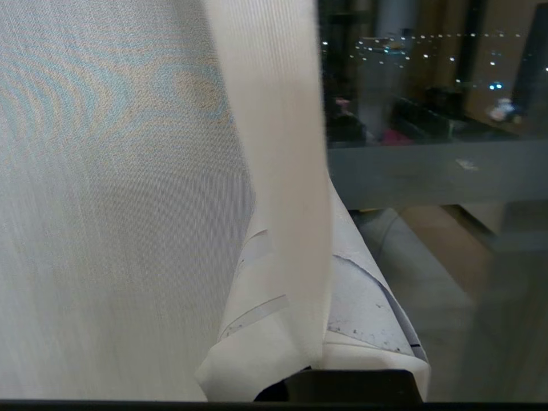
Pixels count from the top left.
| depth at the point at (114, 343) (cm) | 45 |
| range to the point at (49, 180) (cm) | 37 |
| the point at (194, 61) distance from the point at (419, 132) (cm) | 25 |
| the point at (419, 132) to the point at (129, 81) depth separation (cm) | 6 |
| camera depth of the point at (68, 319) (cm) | 43 |
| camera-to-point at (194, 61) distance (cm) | 34 |
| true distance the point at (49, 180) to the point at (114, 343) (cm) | 22 |
